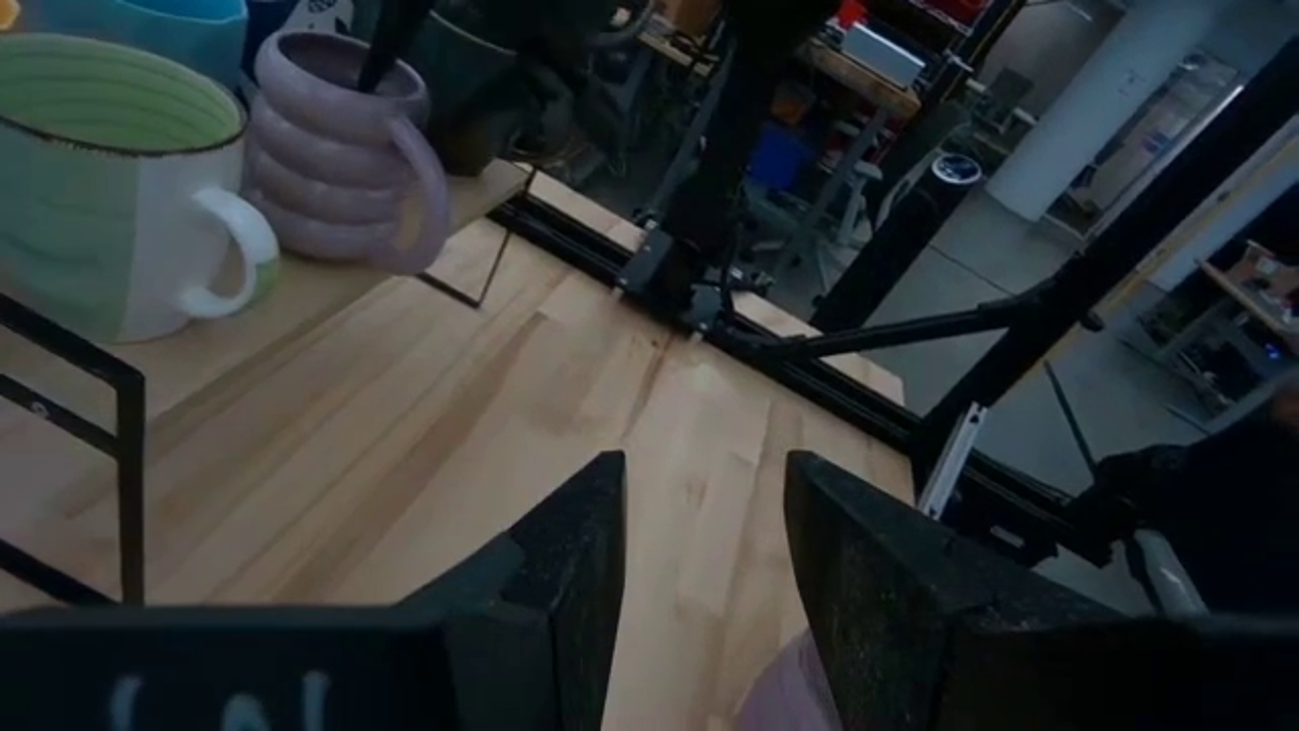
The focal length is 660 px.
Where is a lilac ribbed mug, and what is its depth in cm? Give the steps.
Position in the image: (346, 181)
Edges: (342, 258), (360, 44)
Span in pixels = sqrt((360 - 342)**2 + (258 - 44)**2) = 215 px
Physical span ~ 11.8 cm
Depth = focal length * physical span / span in pixels = 660 * 11.8 / 215 = 36.2 cm
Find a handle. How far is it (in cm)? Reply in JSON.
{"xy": [206, 305], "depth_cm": 27.8}
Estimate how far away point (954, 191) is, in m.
1.677
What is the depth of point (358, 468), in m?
0.465
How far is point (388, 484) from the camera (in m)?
0.466
